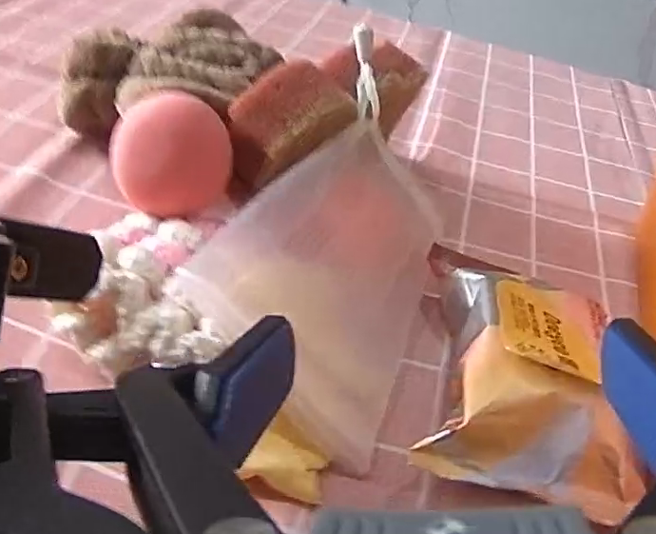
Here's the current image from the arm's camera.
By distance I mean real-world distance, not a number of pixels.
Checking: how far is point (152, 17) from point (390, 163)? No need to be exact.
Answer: approx. 12 inches
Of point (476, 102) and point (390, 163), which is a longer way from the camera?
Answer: point (476, 102)
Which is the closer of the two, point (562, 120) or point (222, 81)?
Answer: point (222, 81)
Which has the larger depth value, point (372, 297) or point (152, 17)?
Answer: point (152, 17)
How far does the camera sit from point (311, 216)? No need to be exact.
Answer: approx. 11 inches
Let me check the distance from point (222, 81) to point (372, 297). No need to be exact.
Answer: approx. 5 inches
